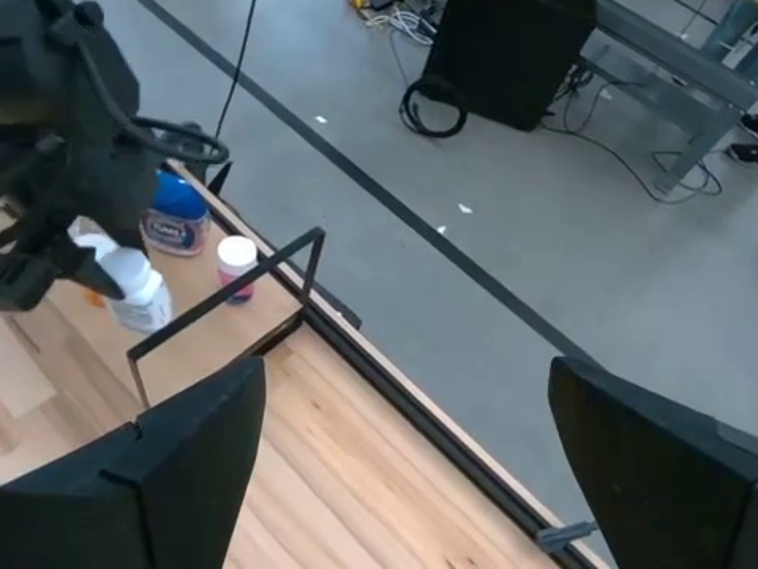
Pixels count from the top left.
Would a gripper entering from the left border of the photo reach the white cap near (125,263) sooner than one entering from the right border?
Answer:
yes
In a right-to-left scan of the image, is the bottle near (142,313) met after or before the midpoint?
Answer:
after
